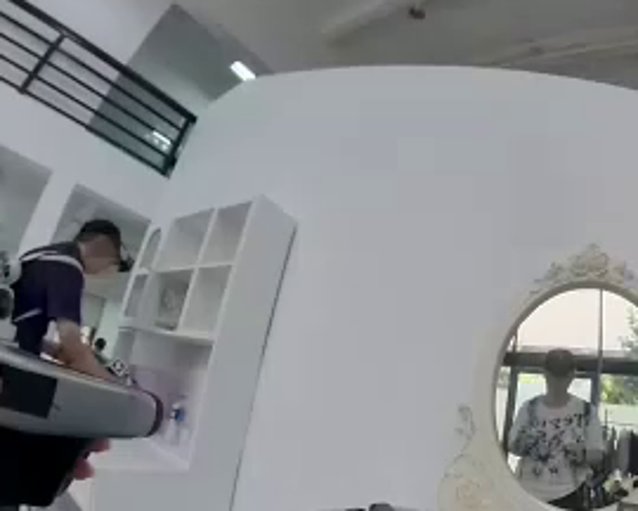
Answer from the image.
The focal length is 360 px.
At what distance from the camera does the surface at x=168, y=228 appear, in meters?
Approximately 2.027 m.
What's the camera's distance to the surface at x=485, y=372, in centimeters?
It's about 85.9 cm away.
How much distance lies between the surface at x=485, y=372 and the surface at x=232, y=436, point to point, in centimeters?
Roughly 106.7 cm.
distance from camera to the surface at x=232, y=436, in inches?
About 53.9 in.
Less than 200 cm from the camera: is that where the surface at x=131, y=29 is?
no
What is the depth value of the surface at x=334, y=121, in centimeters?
Estimated at 199.8 cm.
